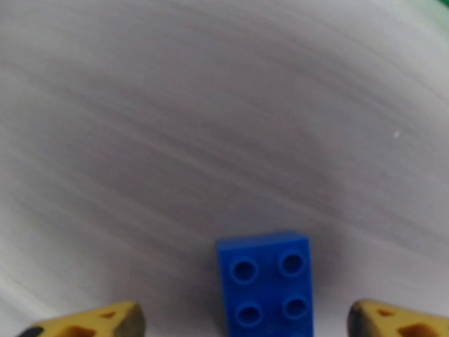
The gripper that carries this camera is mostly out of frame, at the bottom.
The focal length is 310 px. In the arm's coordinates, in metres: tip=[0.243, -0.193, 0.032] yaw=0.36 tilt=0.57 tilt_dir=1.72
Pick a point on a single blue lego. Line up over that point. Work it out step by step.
Single blue lego: pixel (265, 310)
Spot straight below the gripper: (245, 316)
Error right in the image ≈ 0.008 m
Error up in the image ≈ 0.001 m
Image right, in the arm's axes = (cos(yaw), sin(yaw)) = (cos(0.36), sin(0.36)) = (0.936, 0.352)
Image up, in the arm's axes = (-sin(yaw), cos(yaw)) = (-0.352, 0.936)
Move = error right × image right + error up × image up = 0.008 × (0.936, 0.352) + 0.001 × (-0.352, 0.936) = (0.007, 0.004) m
Goal = tip + move = (0.243, -0.193) + (0.007, 0.004) = (0.250, -0.189) m
Length of the move = √(0.007² + 0.004²) = 0.008 m
Lined up before the move (within 0.02 m)? 0.008 < 0.02, so yes
